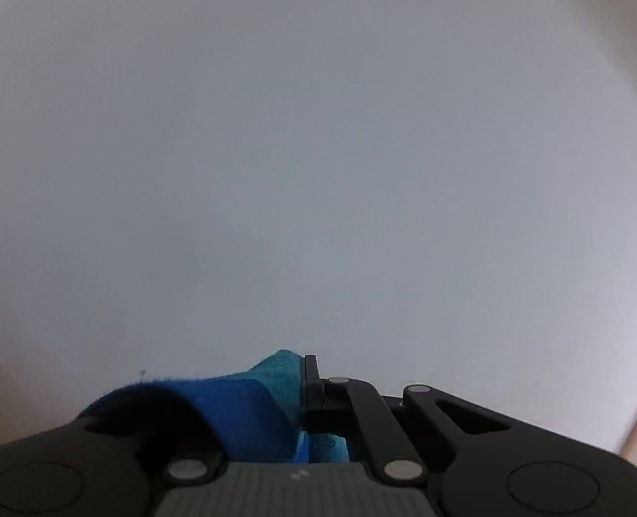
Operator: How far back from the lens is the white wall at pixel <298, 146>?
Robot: Roughly 17.0 inches from the viewpoint.
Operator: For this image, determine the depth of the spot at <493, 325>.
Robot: Roughly 19.4 inches.
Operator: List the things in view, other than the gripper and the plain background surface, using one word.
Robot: Cloth
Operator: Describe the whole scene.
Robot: A dark gripper at the bottom of the view has a piece of soft fabric between its jaws. Behind it is a plain, pale surface that fills most of the picture, with softly shaded corners.
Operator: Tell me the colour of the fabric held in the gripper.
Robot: The fabric is blue, with a teal section.
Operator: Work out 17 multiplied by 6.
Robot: 17 multiplied by 6 is 102.
